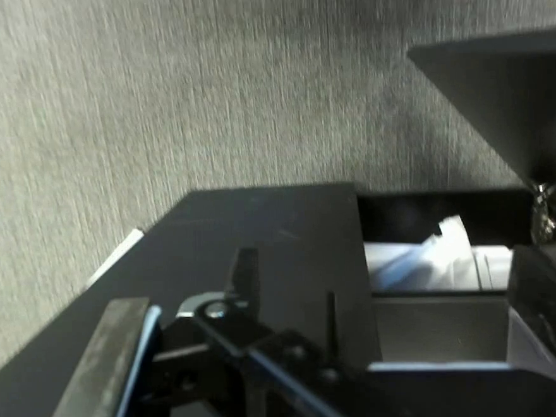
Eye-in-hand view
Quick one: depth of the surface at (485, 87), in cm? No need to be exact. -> 46 centimetres.
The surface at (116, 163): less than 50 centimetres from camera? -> Nope.
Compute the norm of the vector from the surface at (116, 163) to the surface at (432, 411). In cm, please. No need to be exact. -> 100 centimetres.
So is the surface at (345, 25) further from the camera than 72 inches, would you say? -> Nope.
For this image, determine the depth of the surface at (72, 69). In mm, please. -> 956 millimetres.
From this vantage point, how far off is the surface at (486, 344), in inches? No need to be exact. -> 25 inches.
